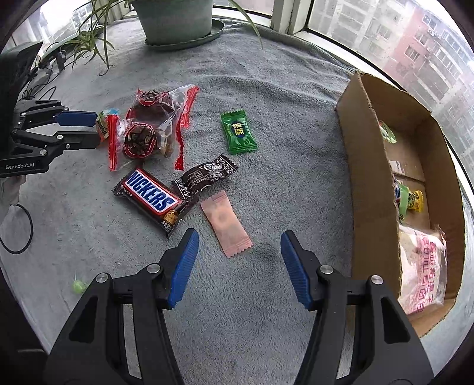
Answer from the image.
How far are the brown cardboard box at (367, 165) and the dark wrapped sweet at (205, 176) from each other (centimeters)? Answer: It's about 13.1 centimeters.
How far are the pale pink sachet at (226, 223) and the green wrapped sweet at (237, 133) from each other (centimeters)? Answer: It's about 8.0 centimeters.
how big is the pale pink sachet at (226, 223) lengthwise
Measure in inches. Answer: I'd put the pale pink sachet at (226, 223) at 1.9 inches.
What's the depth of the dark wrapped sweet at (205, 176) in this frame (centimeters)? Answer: Somewhere near 13.7 centimeters.
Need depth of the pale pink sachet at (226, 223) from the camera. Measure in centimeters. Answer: I'd say 13.6 centimeters.
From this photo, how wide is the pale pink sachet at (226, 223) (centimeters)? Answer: 2.0 centimeters or so.
